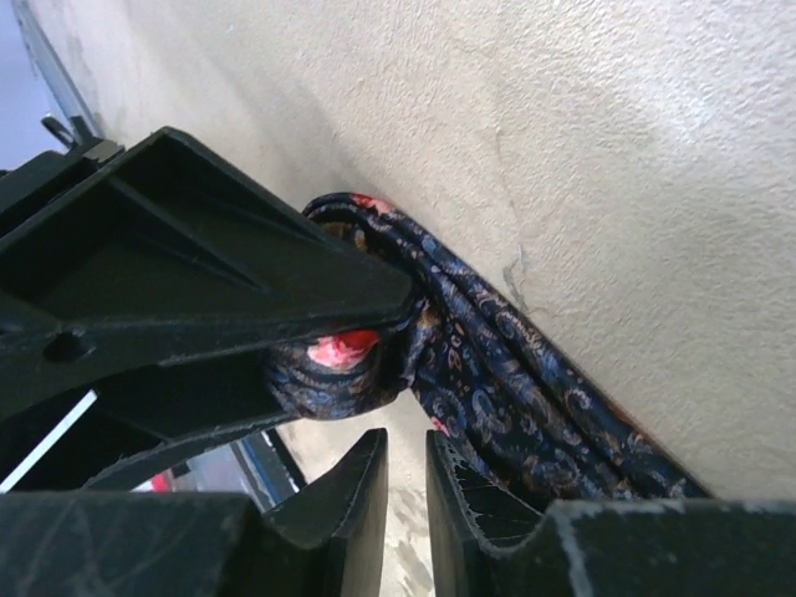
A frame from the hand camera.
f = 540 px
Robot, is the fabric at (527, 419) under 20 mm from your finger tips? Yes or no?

no

